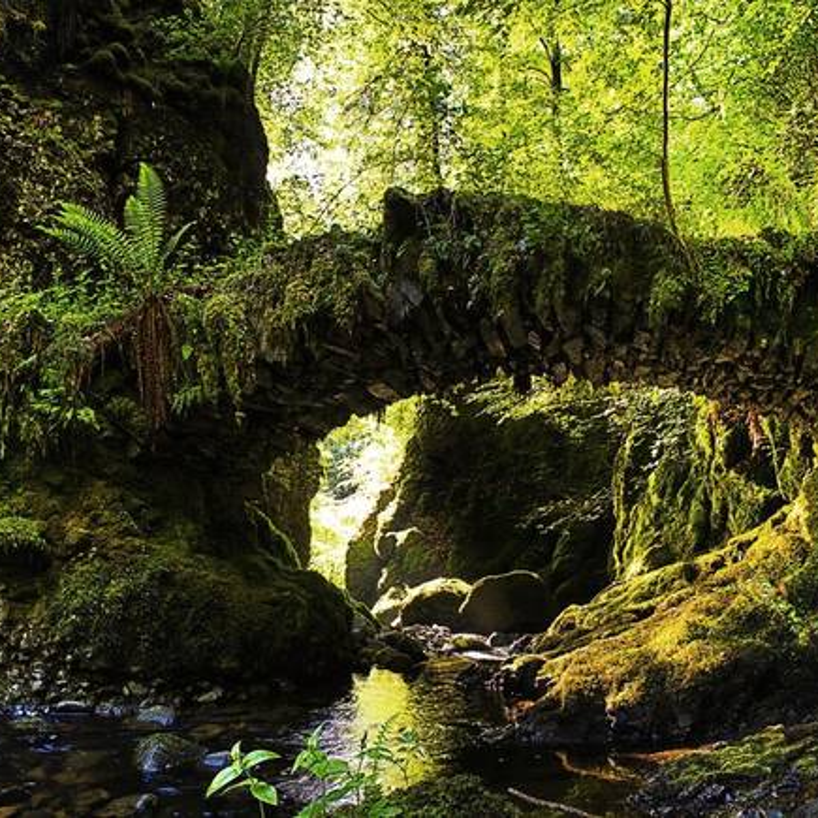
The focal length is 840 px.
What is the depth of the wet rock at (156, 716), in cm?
611.7
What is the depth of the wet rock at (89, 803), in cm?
415.6
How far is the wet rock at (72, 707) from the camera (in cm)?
628.9
